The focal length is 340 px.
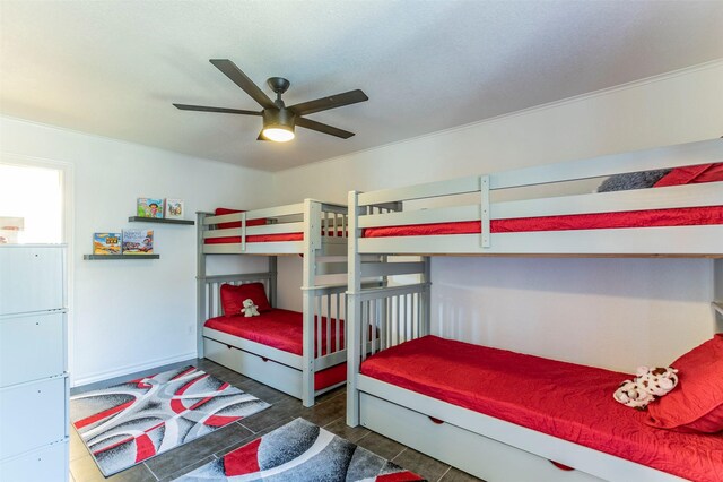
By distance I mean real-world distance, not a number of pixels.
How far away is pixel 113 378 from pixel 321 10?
3872 millimetres

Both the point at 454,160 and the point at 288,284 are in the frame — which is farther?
the point at 288,284

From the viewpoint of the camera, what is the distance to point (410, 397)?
2176 millimetres

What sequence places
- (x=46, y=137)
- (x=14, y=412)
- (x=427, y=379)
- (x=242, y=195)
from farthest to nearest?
(x=242, y=195) > (x=46, y=137) > (x=427, y=379) > (x=14, y=412)

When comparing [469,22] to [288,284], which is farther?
[288,284]

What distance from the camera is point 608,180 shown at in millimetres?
1636

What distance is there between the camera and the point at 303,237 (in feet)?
9.69

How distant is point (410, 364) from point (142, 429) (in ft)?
6.57

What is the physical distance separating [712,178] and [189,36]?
98.5 inches

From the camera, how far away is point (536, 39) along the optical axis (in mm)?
1851

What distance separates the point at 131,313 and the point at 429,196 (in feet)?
11.2

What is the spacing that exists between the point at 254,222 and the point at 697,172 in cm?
375

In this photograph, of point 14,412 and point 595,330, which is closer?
point 14,412

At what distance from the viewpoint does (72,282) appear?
10.7ft

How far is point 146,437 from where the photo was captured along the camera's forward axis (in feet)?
7.80

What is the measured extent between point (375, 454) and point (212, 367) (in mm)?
2381

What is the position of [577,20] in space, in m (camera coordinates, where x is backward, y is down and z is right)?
(-1.70, -1.10, 1.08)

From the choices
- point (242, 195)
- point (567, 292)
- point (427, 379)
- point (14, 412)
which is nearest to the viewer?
point (14, 412)

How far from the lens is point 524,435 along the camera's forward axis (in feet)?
5.68

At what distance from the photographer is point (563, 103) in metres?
2.59

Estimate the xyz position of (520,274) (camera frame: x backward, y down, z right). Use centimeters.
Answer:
(-275, 27, 128)

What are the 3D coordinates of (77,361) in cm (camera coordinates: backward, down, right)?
(-328, 116, -273)

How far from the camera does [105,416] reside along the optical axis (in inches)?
105
